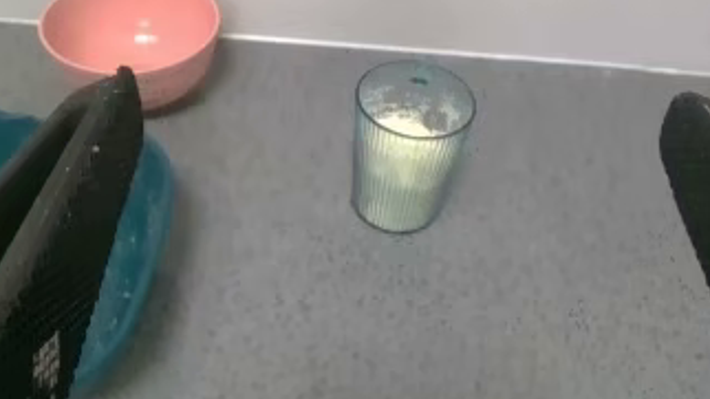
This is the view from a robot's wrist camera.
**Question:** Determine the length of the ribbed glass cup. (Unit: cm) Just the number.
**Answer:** 12.5

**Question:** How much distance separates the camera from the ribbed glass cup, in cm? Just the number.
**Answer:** 51.7

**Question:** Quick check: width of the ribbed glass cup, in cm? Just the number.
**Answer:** 7.4

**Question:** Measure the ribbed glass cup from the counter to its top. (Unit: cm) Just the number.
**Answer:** 11.0

